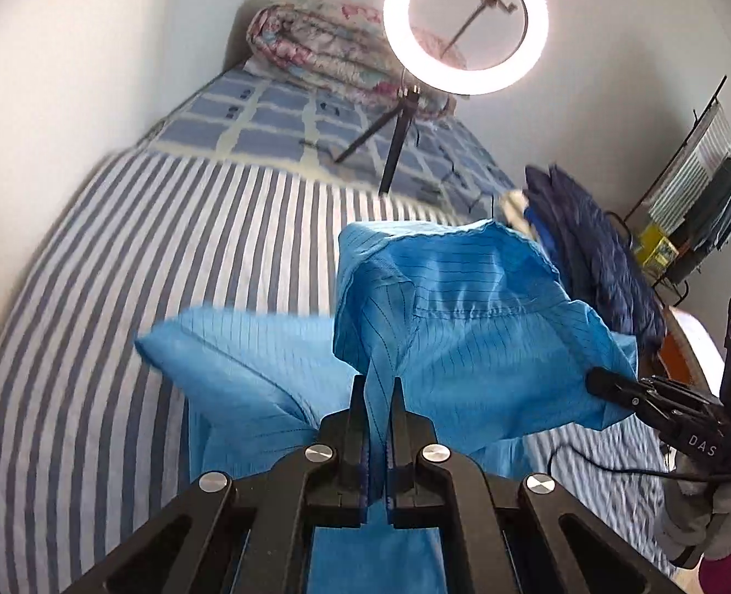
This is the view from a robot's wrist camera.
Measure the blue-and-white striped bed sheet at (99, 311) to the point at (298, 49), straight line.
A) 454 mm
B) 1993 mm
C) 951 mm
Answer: C)
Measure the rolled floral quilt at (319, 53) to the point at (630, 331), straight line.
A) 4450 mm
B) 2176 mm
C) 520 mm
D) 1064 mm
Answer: D)
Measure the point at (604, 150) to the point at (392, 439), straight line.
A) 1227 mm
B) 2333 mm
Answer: B)
